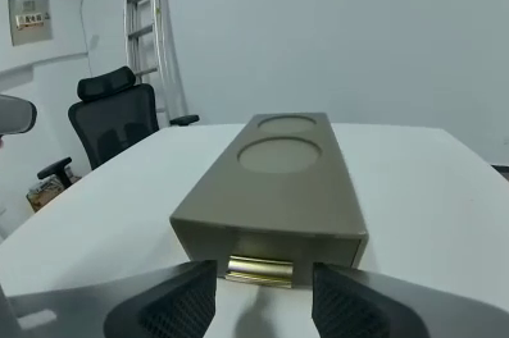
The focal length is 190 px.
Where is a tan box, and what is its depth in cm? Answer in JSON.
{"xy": [273, 185], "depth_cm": 13.9}
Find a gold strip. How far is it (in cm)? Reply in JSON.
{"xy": [262, 268], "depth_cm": 11.5}
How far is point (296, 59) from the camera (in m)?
1.39
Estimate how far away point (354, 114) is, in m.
1.48
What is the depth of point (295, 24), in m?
1.25
